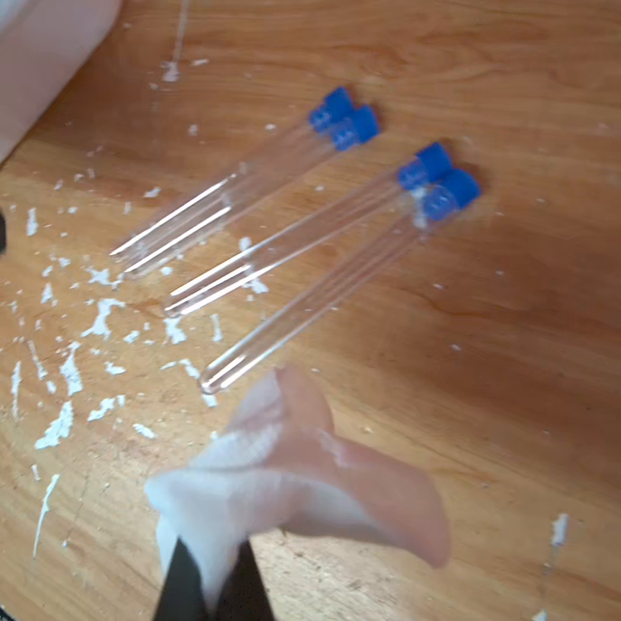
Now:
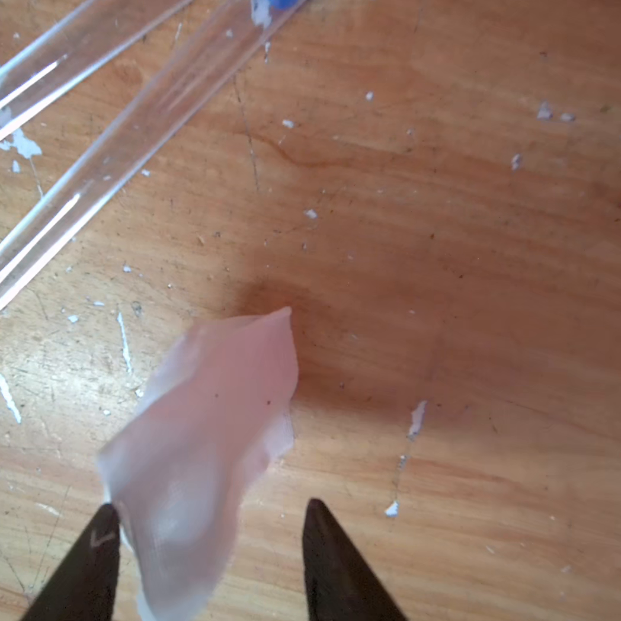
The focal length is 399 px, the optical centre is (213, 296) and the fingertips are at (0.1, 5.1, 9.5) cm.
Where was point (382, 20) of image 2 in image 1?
[507, 227]
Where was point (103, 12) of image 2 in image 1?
[318, 217]
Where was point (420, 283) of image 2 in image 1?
[552, 410]
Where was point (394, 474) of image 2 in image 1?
[540, 581]
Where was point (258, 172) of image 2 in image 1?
[414, 315]
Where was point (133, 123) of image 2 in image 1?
[330, 279]
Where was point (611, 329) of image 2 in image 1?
out of view
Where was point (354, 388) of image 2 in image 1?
[496, 490]
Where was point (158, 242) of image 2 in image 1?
[339, 354]
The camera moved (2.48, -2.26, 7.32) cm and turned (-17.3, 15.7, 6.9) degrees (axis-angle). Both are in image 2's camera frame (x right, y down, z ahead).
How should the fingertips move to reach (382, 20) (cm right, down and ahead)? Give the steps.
In image 1: (507, 227)
Lens distortion: small, but non-square pixels can throw off triangulation
Depth by eye ~ 11.9 cm
Right of the camera ~ 5.1 cm
Down from the camera ~ -7.7 cm
Offset = (right, down, depth) - fingertips = (5.1, -7.7, 11.9) - (0.1, 5.1, 9.5) = (5.0, -12.8, 2.4) cm
Is that point where the fingertips would close? no
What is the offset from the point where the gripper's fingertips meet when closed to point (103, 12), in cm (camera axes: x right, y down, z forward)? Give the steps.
In image 1: (318, 217)
Lens distortion: small
Without the rotation = (318, 217) rotated by (17.3, -15.7, -6.9) degrees = (193, 77)
Shift in x = 193 - 103 = 90 px
Pixels from centre = 193 - 213 = -20 px
Depth = (focal length * move right - pixels from centre * move ahead) / shift = (399 * 2.48 - (-20) * 7.32) / 90 = (989.52 - (-146.4)) / 90 = 1135.92 / 90 = 12.6 cm
Right of the camera ~ -3.5 cm
Down from the camera ~ -8.4 cm
Offset = (right, down, depth) - fingertips = (-3.5, -8.4, 12.6) - (0.1, 5.1, 9.5) = (-3.6, -13.5, 3.1) cm
Is that point where the fingertips would close? no
